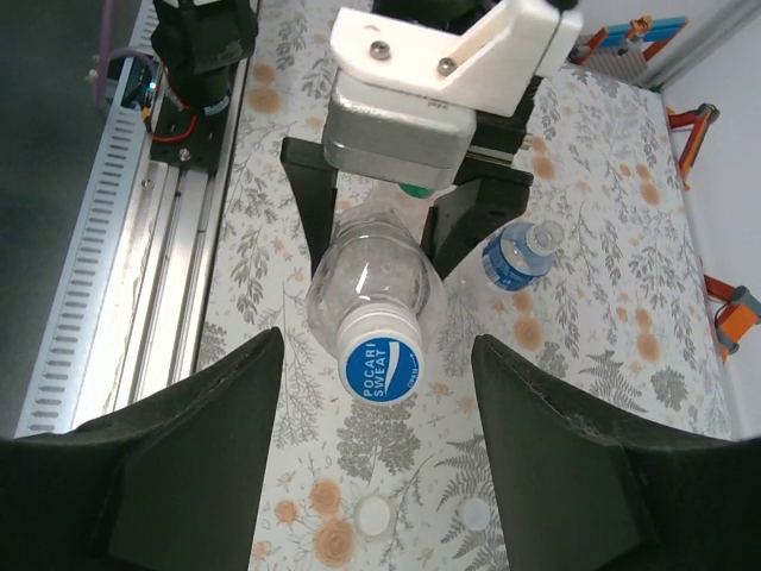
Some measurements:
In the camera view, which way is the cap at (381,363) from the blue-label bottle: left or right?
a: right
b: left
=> b
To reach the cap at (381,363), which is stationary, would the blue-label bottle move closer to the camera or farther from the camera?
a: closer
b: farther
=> a
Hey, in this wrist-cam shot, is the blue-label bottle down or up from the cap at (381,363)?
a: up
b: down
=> a
